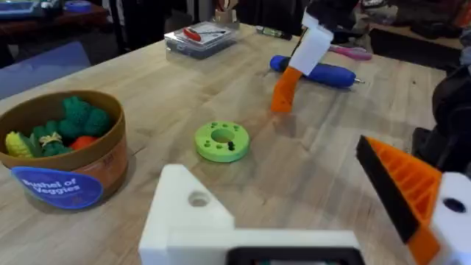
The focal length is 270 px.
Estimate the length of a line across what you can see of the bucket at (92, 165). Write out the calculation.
Real size ≈ 15.2 cm
Edge pixels: (63, 92), (63, 207)
Apparent size = 207 - 92 = 115 px
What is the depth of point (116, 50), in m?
2.87
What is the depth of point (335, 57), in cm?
79.9
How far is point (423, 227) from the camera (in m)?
0.11
